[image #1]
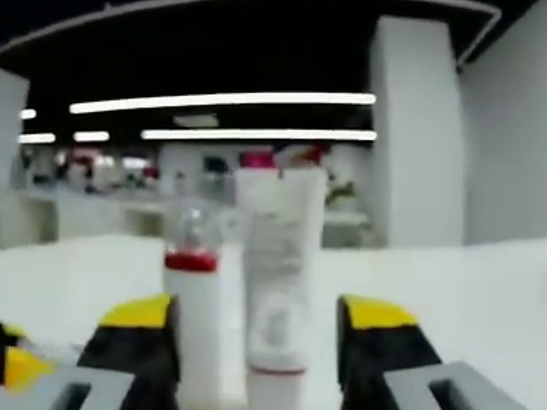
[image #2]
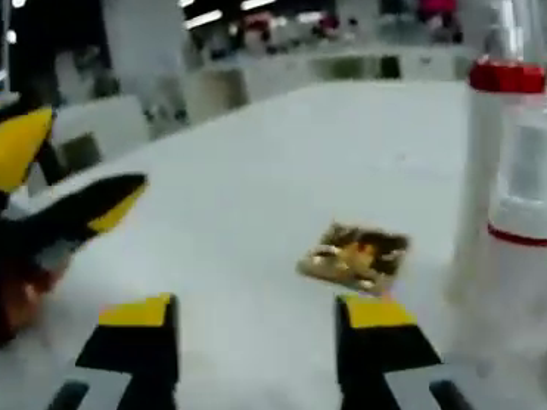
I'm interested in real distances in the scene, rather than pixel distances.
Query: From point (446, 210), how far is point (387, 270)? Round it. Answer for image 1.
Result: 2.2m
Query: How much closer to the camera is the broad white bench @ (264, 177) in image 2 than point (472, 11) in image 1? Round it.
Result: 1.8m
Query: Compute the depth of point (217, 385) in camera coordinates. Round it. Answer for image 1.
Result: 0.2m
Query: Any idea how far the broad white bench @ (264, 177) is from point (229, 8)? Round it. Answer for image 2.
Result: 5.4m
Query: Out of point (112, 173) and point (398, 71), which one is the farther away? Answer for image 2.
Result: point (398, 71)
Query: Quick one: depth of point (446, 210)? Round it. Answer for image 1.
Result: 2.5m
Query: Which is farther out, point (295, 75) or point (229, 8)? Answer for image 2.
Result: point (229, 8)
